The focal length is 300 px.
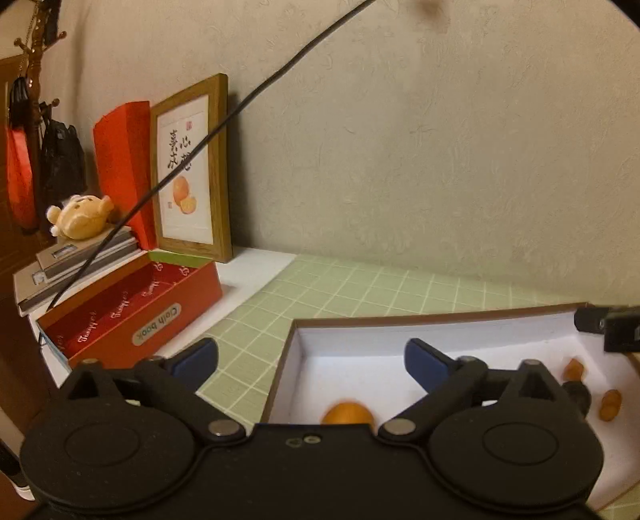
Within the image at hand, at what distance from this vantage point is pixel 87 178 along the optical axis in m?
0.920

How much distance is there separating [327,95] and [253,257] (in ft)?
1.019

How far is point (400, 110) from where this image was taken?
36.1 cm

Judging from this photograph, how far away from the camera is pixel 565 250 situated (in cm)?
31.5

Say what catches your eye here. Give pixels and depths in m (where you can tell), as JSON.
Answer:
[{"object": "black cable", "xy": [240, 108]}, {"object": "plush toy", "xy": [81, 216], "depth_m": 0.554}, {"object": "red tin box", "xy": [132, 315]}, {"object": "orange fruit", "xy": [347, 413]}, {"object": "shallow white box", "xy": [359, 340], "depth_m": 0.273}]

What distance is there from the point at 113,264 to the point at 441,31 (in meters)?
0.777

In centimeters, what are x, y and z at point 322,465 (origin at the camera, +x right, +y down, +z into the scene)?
(0.2, 3.9, 5.0)

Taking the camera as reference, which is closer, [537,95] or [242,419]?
[242,419]

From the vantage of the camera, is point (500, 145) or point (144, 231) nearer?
point (500, 145)

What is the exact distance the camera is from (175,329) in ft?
1.103

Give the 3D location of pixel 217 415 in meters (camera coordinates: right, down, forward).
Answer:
(-0.024, 0.035, 0.064)

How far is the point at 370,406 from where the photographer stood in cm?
22.7

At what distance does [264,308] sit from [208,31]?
0.561m

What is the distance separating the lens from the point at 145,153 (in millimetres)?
579

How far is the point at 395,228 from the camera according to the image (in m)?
0.443

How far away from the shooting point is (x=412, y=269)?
0.456 metres

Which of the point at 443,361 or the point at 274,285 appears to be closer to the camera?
the point at 443,361

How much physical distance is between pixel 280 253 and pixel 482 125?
1.300ft
